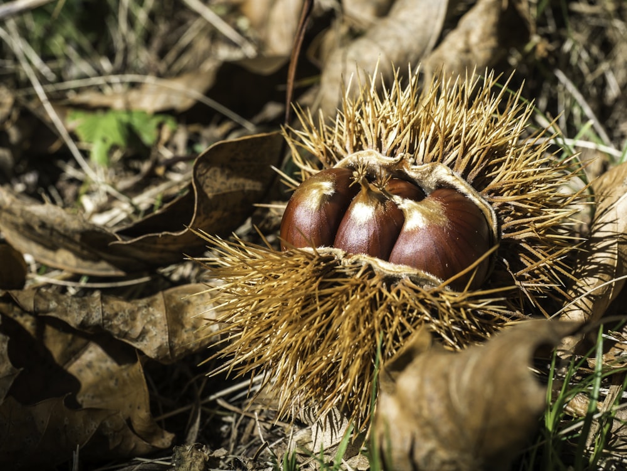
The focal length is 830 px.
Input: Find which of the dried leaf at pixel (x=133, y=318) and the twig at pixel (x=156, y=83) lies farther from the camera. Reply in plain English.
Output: Of the dried leaf at pixel (x=133, y=318) and the twig at pixel (x=156, y=83), the one sitting further away is the twig.
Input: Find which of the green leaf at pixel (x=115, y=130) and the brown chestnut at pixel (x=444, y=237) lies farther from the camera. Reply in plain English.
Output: Of the green leaf at pixel (x=115, y=130) and the brown chestnut at pixel (x=444, y=237), the one sitting further away is the green leaf.
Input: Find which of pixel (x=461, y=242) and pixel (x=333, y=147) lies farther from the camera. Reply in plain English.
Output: Of pixel (x=461, y=242) and pixel (x=333, y=147), the one sitting further away is pixel (x=333, y=147).
